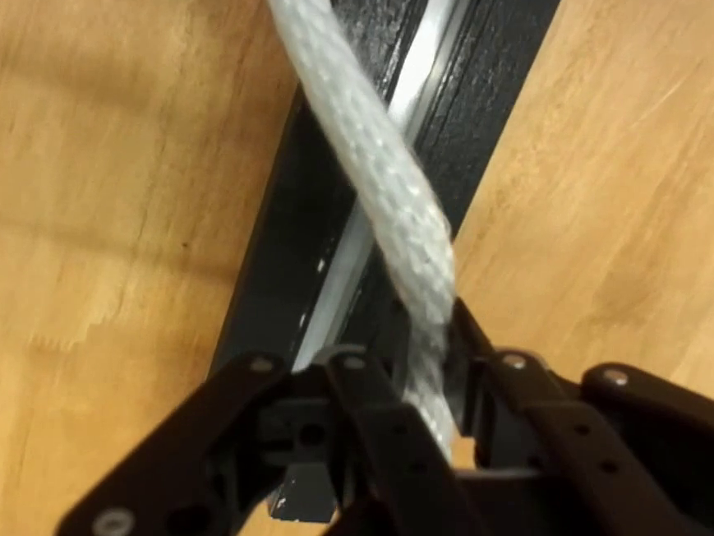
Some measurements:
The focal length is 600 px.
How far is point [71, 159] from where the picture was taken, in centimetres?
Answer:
22.4 centimetres
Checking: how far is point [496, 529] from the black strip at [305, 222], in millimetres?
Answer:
127 millimetres
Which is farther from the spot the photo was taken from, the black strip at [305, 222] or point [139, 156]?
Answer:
Point [139, 156]
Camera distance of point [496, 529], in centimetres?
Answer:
8.6 centimetres
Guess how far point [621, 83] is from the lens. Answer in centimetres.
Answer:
27.0 centimetres
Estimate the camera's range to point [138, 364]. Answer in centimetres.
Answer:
26.7 centimetres
